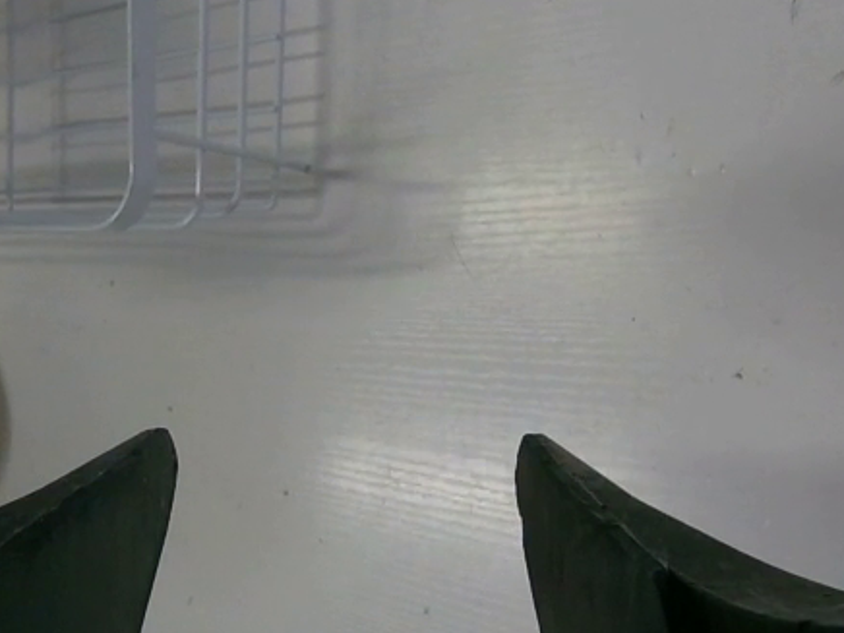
<question>What distance lies between the rack at (140, 88) and the tips of the gripper? Tell me briefly.</question>
<answer>It's 16.4 cm.</answer>
